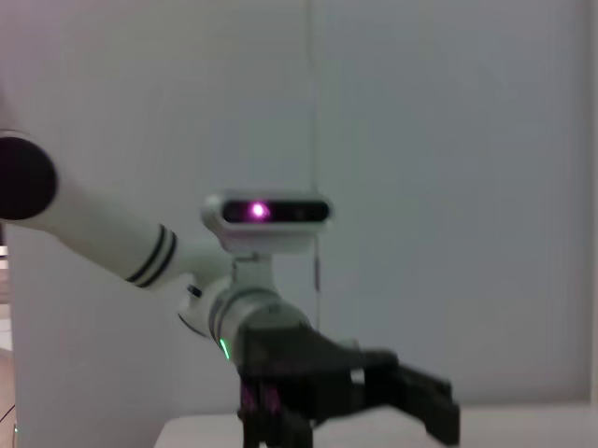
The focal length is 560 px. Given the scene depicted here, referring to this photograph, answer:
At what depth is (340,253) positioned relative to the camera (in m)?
0.711

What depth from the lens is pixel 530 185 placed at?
72.9cm

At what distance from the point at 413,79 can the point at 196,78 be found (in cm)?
26.2

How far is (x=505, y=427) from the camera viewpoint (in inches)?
26.95

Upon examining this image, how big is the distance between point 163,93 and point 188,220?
152 mm

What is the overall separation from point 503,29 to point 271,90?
296mm

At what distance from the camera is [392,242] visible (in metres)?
0.717

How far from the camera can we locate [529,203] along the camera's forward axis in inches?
28.79

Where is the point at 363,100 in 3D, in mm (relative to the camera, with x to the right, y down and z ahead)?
(71, -154, 694)

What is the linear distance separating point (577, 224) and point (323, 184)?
336 millimetres

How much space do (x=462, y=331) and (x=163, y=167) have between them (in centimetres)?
43.1

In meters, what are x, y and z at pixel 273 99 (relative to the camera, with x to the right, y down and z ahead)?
(-0.038, -0.152, 0.681)

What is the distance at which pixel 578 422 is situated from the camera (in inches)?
27.66

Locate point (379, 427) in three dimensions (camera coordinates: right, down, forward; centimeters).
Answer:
(8.8, 24.0, 67.6)

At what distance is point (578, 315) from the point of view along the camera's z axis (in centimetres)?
75.2

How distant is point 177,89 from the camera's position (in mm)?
668

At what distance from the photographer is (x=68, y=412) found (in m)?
0.693

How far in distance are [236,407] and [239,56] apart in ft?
1.409
